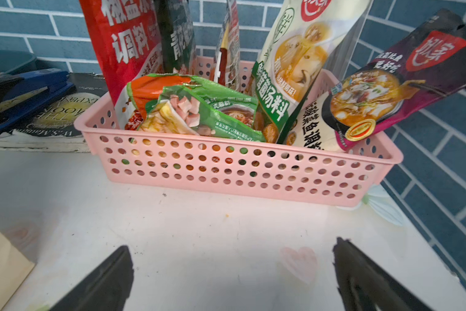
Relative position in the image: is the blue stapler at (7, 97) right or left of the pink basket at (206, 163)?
left

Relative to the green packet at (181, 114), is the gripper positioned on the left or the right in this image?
right

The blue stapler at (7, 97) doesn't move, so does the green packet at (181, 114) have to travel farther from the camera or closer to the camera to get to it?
farther

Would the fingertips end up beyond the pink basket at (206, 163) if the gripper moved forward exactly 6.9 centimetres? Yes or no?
no

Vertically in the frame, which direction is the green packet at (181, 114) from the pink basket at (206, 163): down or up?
up

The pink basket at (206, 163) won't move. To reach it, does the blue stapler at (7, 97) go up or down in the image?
down

